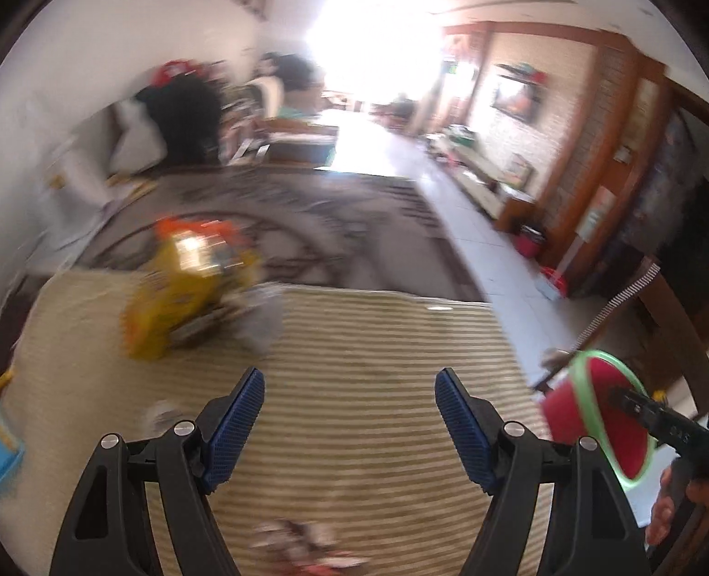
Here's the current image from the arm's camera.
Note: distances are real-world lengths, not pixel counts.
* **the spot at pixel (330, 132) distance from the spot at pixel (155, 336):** 79.3 in
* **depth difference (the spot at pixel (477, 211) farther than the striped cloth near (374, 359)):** 90.5 in
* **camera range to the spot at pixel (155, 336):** 8.5 in
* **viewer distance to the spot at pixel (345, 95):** 172.7 in
